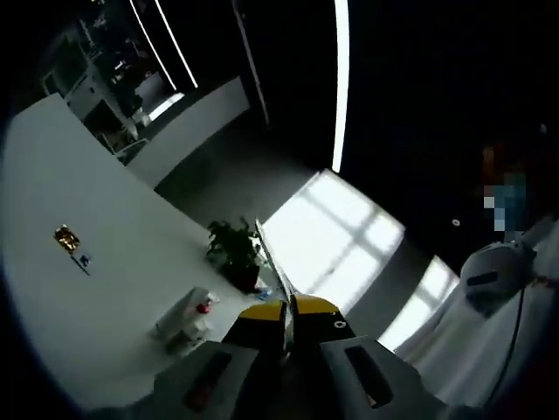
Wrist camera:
how far between the surface at 375,241 and the potted plant seen at 234,249
Give it in meters. 2.19 meters
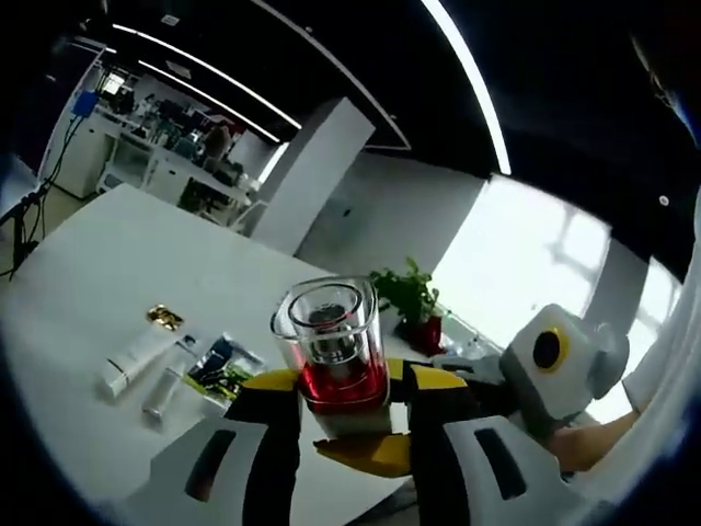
how far between the surface at 286,251 and the surface at 434,328
Give it in meters. 2.56 meters
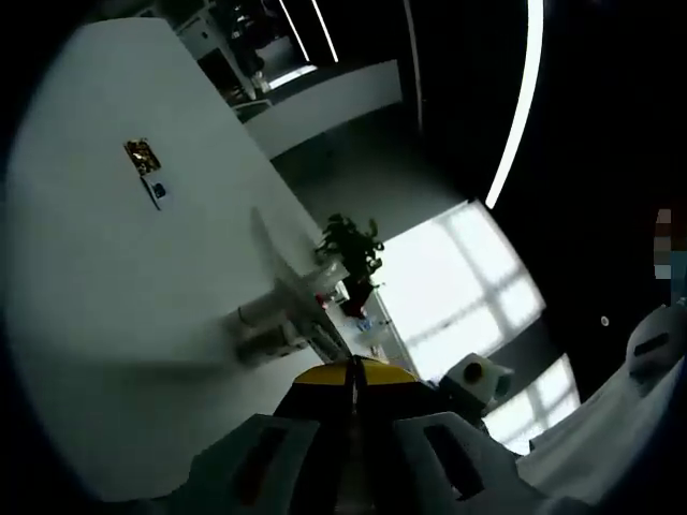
how far between the dark plant seen at 351,249 and the surface at 490,270
Give it in meters. 2.12 meters
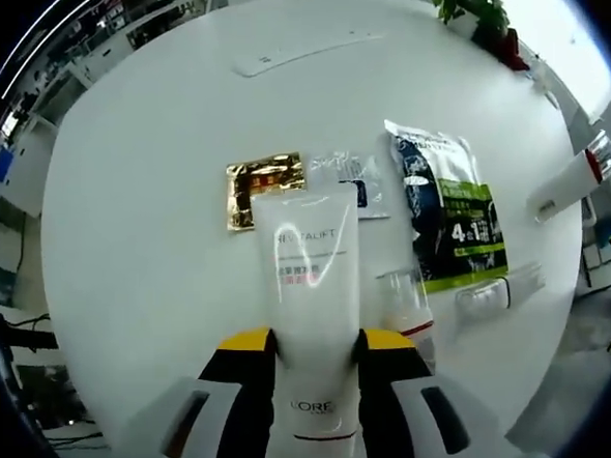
how far between the round white table seen at 136,189 and the surface at 178,370
Give it in meters. 0.18 meters
